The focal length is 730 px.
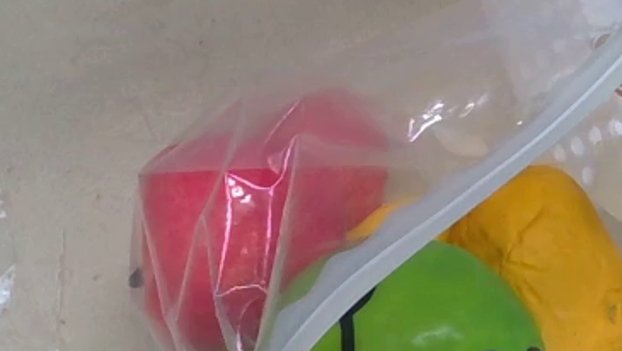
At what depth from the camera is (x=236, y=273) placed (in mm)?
178

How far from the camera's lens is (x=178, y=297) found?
0.192 m

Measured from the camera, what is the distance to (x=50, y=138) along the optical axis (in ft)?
1.074

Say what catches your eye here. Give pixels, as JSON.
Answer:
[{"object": "zipper", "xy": [539, 152]}]

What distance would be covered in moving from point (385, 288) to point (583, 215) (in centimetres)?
8.5

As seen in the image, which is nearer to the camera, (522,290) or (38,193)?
(522,290)

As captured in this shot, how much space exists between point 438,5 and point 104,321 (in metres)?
0.227

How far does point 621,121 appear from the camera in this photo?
12.14 inches

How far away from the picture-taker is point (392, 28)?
0.378 meters

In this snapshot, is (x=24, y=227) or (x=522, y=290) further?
(x=24, y=227)

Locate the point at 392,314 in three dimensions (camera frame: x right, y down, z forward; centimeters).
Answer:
(1.9, 3.3, 17.2)

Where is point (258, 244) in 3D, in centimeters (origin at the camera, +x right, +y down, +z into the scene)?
(-1.3, 1.7, 17.8)

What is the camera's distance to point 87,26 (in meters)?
0.344

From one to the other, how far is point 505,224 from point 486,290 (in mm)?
43

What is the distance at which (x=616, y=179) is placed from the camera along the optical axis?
311 millimetres

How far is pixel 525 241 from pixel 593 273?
0.079ft

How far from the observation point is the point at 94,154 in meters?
0.330
